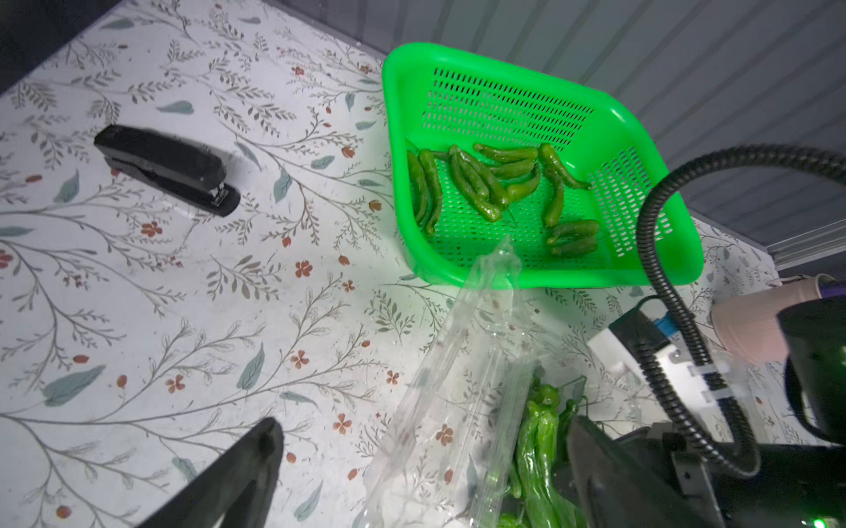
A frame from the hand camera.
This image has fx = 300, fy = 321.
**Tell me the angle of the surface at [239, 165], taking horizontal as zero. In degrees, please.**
0

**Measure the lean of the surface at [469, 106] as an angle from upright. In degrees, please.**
12

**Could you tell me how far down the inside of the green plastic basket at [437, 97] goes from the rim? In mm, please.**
92

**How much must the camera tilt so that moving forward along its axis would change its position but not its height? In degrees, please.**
60

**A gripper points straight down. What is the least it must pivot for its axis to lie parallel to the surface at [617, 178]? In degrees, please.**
11

